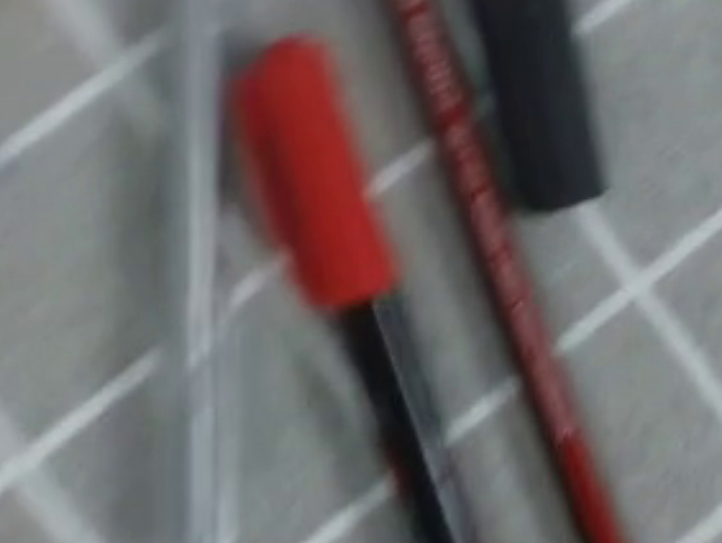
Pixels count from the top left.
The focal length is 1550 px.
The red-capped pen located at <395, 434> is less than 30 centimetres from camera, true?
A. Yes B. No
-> A
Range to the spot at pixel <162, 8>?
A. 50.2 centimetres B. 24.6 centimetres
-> B
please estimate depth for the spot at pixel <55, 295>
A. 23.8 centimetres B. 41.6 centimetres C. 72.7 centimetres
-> A
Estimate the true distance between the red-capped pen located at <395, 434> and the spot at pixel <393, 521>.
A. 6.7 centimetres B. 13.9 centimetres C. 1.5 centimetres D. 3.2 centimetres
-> C
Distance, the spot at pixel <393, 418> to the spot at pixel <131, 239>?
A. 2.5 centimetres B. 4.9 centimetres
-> B
